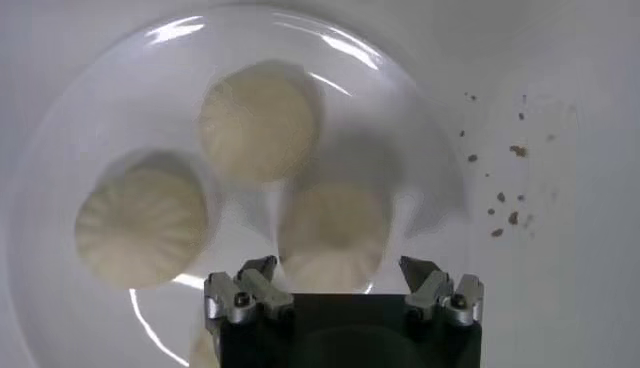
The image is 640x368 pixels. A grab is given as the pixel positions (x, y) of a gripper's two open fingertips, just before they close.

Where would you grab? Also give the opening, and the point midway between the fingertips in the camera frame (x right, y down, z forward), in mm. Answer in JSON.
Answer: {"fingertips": [[112, 167], [187, 276]], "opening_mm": 90, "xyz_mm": [-119, 26, 224]}

